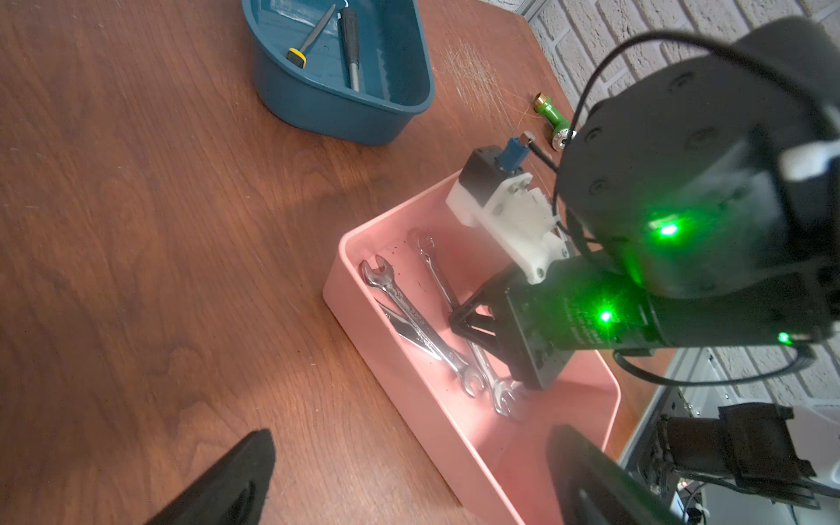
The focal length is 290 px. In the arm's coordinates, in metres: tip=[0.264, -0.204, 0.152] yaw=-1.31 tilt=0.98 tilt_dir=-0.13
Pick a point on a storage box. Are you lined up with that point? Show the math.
Storage box: pixel (485, 485)
Spot straight below the gripper: (317, 414)
Gap right in the picture ≈ 0.088 m
Gap up in the picture ≈ -0.037 m
Picture right, in the arm's axes = (cos(yaw), sin(yaw)) = (cos(-1.31), sin(-1.31)) = (0.258, -0.966)
Picture up, in the arm's axes = (-sin(yaw), cos(yaw)) = (0.966, 0.258)
Move = gap right × picture right + gap up × picture up = 0.088 × (0.258, -0.966) + (-0.037) × (0.966, 0.258) = (-0.013, -0.095) m
New position = tip + move = (0.264, -0.204) + (-0.013, -0.095) = (0.251, -0.299) m
Length of the move = √((-0.013)² + (-0.095)²) = 0.096 m
Lined up (within 0.02 m)? 0.096 ≥ 0.02, so no
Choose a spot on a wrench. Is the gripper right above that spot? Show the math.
Wrench: pixel (380, 279)
Spot straight below the gripper: (317, 414)
Gap right in the picture ≈ 0.040 m
Gap up in the picture ≈ 0.099 m
Picture right, in the arm's axes = (cos(yaw), sin(yaw)) = (cos(-1.31), sin(-1.31)) = (0.258, -0.966)
Picture up, in the arm's axes = (-sin(yaw), cos(yaw)) = (0.966, 0.258)
Move = gap right × picture right + gap up × picture up = 0.040 × (0.258, -0.966) + 0.099 × (0.966, 0.258) = (0.106, -0.013) m
New position = tip + move = (0.264, -0.204) + (0.106, -0.013) = (0.370, -0.217) m
Length of the move = √(0.106² + (-0.013)²) = 0.107 m
Lined up (within 0.02 m)? 0.107 ≥ 0.02, so no
